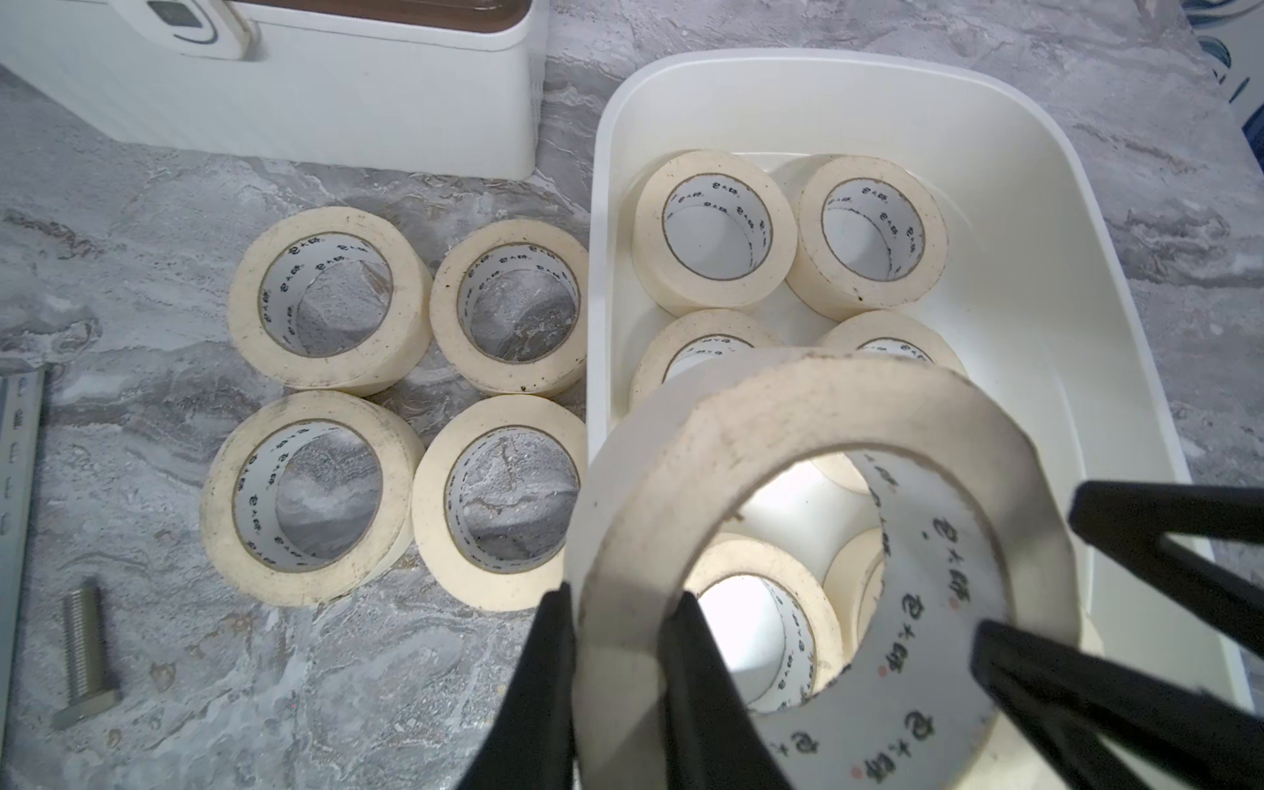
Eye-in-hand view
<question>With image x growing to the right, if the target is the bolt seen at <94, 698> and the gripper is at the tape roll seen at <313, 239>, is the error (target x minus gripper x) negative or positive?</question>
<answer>Negative.</answer>
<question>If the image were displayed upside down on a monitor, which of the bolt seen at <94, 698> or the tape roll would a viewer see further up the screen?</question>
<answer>The bolt.</answer>
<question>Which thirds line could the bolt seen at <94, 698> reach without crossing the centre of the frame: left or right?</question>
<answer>Left.</answer>
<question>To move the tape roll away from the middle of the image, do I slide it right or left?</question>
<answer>Left.</answer>
